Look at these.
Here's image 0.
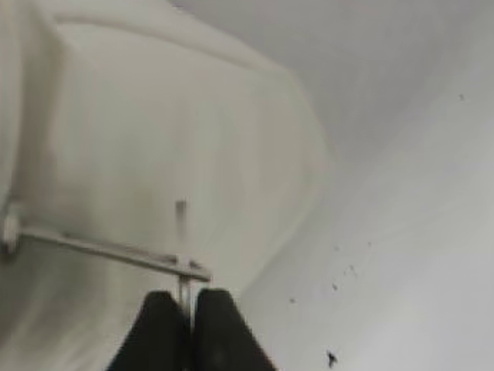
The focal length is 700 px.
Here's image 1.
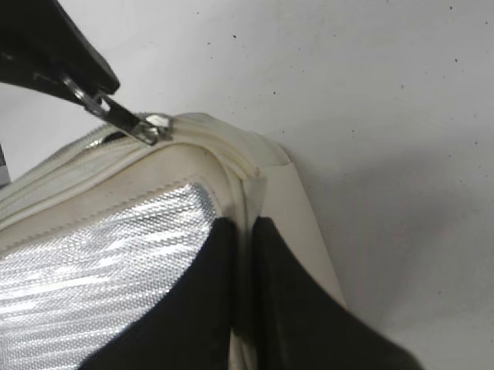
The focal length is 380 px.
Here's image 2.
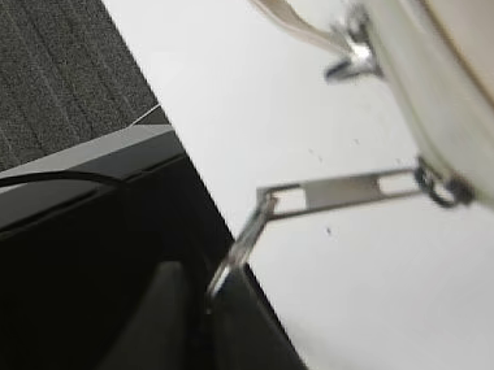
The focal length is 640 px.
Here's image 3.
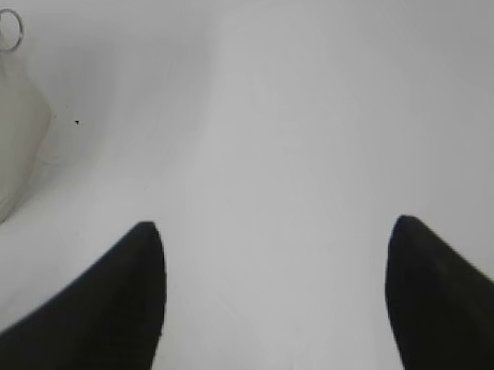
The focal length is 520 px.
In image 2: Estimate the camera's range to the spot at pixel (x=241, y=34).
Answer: 0.253 metres
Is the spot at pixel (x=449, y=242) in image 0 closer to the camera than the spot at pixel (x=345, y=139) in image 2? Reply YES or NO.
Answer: YES
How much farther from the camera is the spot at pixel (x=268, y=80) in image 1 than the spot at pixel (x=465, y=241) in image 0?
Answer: 0.056 metres
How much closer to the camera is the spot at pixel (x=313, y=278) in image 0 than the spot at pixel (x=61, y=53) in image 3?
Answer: 0.278 metres
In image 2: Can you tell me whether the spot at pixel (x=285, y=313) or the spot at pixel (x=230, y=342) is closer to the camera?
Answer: the spot at pixel (x=230, y=342)
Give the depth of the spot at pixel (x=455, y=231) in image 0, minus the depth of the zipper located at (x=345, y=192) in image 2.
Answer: -0.057 metres
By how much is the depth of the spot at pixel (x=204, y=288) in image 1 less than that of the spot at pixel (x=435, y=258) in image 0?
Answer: 0.102 metres
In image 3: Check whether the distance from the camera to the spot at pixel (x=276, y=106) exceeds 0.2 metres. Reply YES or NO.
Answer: YES
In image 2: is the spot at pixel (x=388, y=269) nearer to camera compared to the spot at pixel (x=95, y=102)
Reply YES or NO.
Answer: YES
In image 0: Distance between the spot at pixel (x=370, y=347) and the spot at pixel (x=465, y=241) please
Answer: 0.036 metres
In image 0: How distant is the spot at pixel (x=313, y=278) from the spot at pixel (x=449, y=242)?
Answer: 0.036 metres
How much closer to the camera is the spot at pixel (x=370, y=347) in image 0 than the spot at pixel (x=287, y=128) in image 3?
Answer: 0.211 metres
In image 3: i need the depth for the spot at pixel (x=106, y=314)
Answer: 0.087 metres
